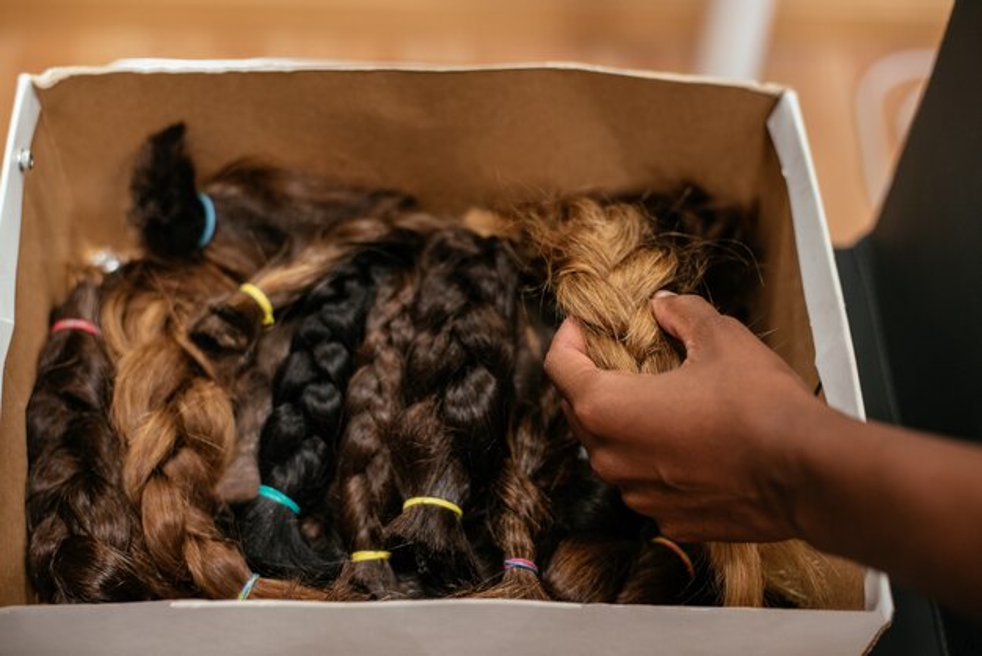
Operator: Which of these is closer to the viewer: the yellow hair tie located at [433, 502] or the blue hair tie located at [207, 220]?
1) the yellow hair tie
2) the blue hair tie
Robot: 1) the yellow hair tie
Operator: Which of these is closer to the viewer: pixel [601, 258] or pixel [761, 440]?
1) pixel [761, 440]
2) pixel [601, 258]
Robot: 1) pixel [761, 440]
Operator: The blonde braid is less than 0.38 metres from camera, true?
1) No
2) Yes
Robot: 1) No
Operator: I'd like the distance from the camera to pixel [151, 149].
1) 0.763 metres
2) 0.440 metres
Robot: 1) 0.763 metres
